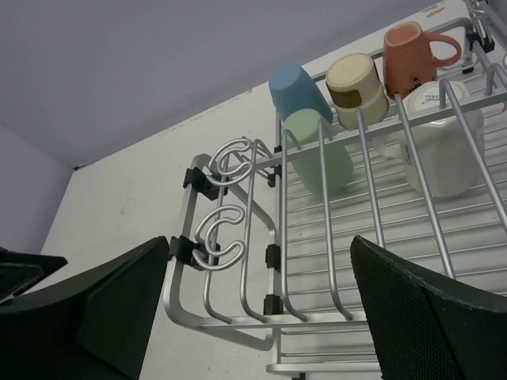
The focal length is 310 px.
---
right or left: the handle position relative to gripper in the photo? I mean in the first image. Right
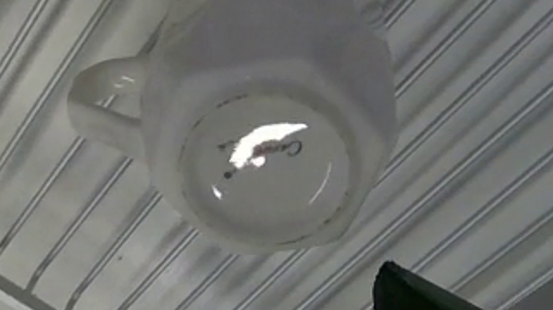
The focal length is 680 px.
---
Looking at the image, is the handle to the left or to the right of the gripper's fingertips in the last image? Left
